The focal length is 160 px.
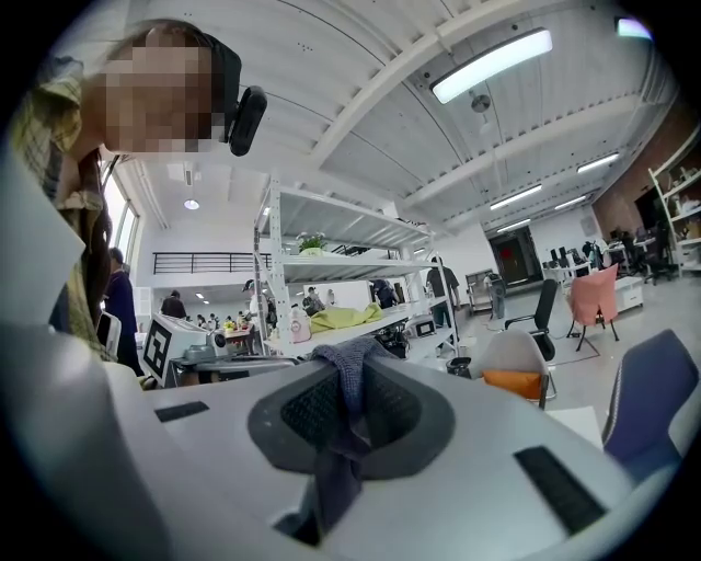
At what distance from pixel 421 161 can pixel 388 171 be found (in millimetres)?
503

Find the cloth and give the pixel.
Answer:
[348, 361]

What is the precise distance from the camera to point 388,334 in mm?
1568

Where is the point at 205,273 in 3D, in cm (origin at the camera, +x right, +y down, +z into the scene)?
(-577.1, -7.9, 504.7)

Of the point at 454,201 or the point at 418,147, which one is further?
the point at 454,201

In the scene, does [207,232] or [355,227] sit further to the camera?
[207,232]

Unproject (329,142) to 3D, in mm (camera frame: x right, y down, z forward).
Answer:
(-267, -1324, 1381)

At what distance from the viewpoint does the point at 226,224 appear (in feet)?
17.873

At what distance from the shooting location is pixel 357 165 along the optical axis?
6.523 feet

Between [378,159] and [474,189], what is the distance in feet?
7.583

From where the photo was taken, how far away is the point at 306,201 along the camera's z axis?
0.968 metres

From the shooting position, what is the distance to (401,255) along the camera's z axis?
2485 millimetres

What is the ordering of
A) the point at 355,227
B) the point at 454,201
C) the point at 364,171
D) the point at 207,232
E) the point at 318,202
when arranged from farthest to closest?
the point at 207,232
the point at 454,201
the point at 364,171
the point at 355,227
the point at 318,202

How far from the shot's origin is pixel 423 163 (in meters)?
2.062

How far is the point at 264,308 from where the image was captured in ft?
3.728

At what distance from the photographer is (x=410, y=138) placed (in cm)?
160.8

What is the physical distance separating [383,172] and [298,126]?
4.426ft

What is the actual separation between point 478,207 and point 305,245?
4549 mm
